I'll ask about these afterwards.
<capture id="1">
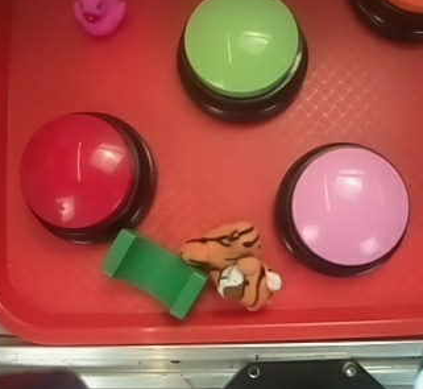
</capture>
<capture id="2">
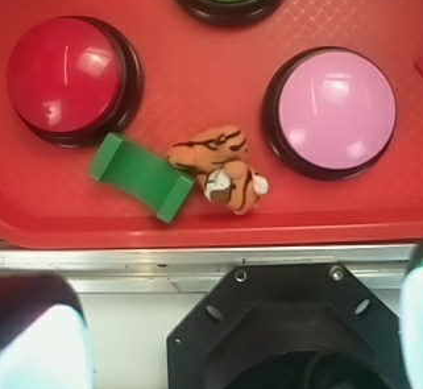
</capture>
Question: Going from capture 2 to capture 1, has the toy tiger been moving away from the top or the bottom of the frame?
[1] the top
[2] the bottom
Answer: [1] the top

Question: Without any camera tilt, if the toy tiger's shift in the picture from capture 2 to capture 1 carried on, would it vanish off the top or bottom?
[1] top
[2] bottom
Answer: [2] bottom

